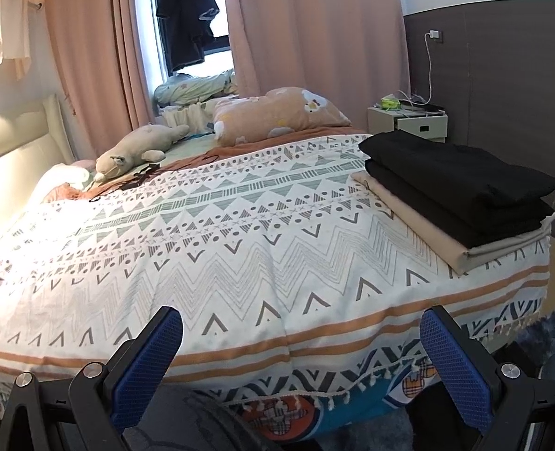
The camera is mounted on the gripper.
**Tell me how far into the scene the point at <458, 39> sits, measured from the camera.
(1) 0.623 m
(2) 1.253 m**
2

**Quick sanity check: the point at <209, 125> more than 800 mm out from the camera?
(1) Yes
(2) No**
1

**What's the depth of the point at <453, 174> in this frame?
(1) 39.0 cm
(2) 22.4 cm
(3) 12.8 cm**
1

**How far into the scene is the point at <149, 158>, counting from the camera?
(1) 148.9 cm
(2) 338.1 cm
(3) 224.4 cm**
1

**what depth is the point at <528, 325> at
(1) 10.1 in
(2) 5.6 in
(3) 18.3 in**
3

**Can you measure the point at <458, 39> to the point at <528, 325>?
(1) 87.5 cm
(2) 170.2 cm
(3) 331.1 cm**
2

